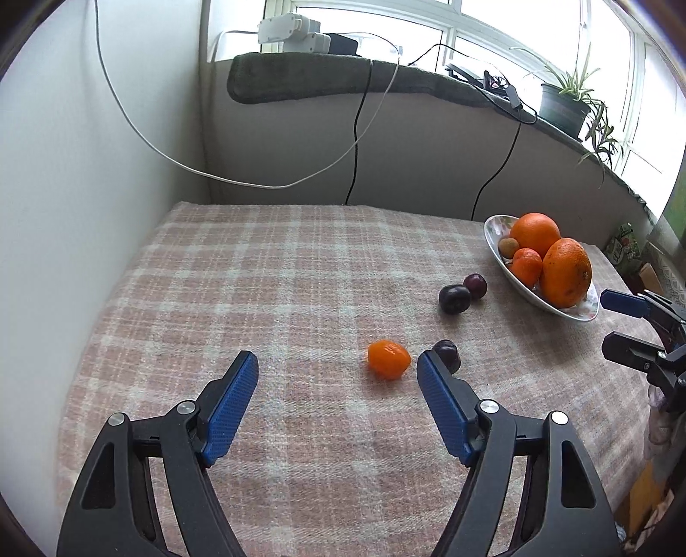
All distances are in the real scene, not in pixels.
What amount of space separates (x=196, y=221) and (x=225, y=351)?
0.579ft

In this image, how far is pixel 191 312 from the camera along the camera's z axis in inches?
7.16

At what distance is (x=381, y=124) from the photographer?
34.7 centimetres

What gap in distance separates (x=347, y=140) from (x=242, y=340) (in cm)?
33.4

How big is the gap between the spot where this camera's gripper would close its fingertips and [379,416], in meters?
0.053

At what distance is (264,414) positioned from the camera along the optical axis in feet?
0.447

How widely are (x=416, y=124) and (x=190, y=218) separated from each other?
0.356m

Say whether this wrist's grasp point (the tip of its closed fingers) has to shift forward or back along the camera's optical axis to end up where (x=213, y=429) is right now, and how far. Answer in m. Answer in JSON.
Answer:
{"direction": "back", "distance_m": 0.066}

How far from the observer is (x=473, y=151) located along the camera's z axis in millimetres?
377

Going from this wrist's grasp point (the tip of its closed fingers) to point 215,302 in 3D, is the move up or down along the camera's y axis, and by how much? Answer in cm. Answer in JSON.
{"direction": "up", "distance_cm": 2.1}

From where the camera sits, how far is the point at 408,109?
1.088ft

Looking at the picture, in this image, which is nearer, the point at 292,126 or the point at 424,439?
the point at 424,439

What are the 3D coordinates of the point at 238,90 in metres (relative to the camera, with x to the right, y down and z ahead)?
(-0.150, -0.292, 0.295)

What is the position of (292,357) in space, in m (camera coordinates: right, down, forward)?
(-0.030, 0.047, 0.166)

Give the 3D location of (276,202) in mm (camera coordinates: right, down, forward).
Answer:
(-106, -143, 433)

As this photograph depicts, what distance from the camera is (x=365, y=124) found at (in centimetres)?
34.6

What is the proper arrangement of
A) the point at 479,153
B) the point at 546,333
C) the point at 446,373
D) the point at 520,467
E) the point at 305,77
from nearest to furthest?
the point at 446,373 < the point at 520,467 < the point at 546,333 < the point at 305,77 < the point at 479,153

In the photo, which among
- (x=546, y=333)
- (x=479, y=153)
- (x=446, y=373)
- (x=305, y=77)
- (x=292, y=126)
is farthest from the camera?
(x=479, y=153)

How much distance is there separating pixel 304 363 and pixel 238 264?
11.4 centimetres

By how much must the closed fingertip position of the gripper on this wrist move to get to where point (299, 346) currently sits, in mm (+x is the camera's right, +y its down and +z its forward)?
(-26, 7, 42)

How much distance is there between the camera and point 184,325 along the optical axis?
17.3cm

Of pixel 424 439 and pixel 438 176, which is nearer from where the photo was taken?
pixel 424 439

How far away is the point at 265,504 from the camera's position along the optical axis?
0.099m

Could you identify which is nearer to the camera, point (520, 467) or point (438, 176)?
point (520, 467)

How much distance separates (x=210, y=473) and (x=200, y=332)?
101 millimetres

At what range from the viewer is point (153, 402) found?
0.415ft

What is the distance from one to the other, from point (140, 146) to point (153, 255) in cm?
12.3
